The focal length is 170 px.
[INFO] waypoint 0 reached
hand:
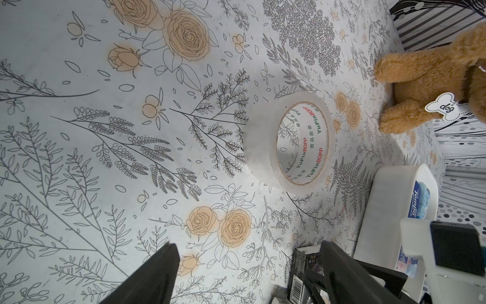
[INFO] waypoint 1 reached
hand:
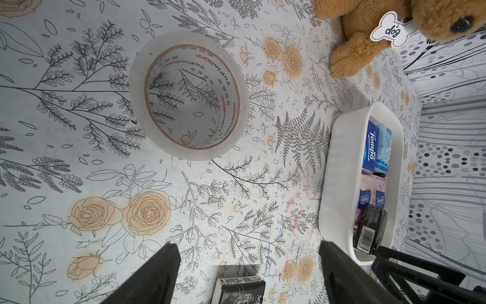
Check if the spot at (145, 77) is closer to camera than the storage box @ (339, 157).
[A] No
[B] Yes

[B] Yes

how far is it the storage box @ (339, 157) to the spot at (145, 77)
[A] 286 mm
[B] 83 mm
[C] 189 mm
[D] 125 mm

[A] 286 mm

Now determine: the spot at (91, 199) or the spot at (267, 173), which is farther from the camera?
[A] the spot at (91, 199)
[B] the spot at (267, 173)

[B] the spot at (267, 173)

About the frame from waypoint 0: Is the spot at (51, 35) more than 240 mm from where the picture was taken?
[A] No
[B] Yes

[A] No

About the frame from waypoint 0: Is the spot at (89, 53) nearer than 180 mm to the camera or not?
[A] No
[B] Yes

[B] Yes

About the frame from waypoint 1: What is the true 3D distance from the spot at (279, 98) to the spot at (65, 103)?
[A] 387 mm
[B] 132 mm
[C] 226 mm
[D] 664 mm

[C] 226 mm

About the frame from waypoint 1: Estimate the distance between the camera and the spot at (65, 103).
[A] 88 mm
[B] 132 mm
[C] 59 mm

[B] 132 mm

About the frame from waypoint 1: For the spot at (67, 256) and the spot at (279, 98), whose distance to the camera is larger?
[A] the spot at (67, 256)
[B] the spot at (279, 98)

[B] the spot at (279, 98)

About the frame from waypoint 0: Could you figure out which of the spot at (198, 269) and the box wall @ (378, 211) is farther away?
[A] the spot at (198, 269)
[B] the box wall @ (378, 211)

[B] the box wall @ (378, 211)

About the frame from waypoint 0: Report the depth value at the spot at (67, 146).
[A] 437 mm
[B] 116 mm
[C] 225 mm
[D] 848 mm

[B] 116 mm

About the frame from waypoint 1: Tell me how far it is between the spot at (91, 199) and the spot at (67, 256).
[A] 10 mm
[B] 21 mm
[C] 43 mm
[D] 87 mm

[C] 43 mm

